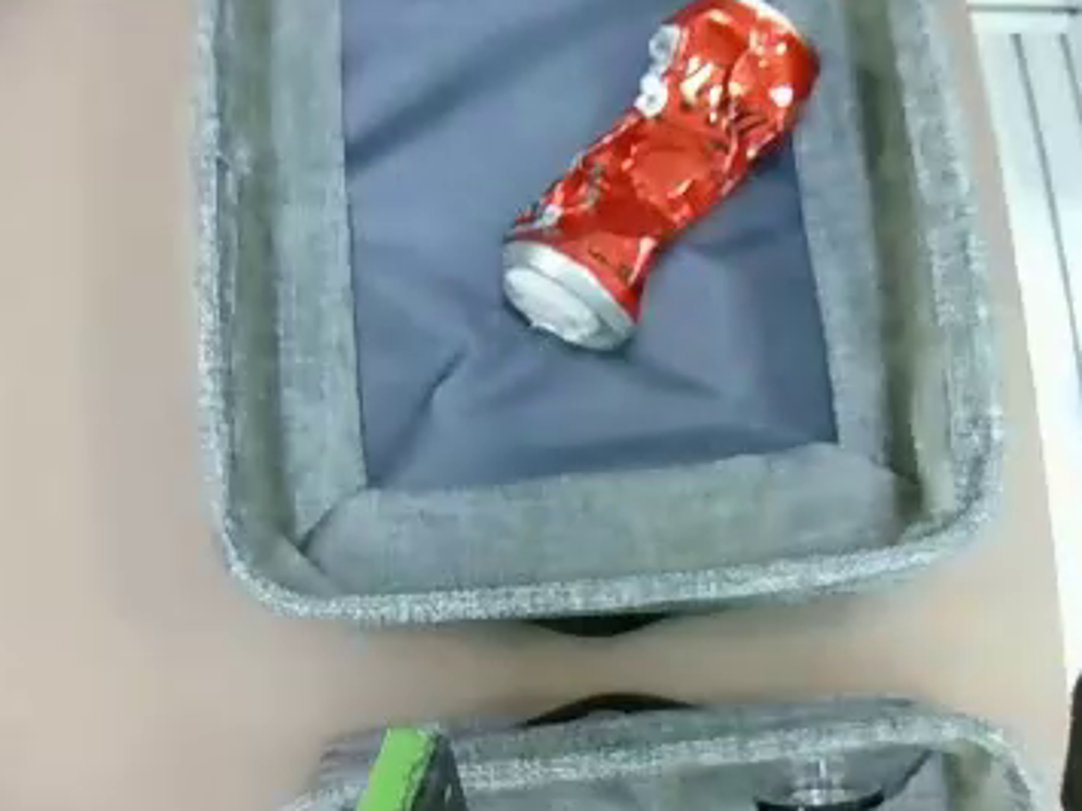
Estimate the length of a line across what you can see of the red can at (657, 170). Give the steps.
Real span ≈ 13.2 cm
Edges: (536, 331), (777, 12)
Apparent span = sqrt((777 - 536)^2 + (331 - 12)^2) = 400 px
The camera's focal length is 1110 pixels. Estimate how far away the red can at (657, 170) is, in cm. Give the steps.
Distance from the camera = focal length * real span / apparent span = 1110 * 13.2 / 400 = 36.6 cm
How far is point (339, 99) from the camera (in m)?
0.380
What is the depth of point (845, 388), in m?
0.369
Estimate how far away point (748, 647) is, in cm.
37.5
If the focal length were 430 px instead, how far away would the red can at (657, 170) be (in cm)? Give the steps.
Distance from the camera = focal length * real span / apparent span = 430 * 13.2 / 400 = 14.2 cm
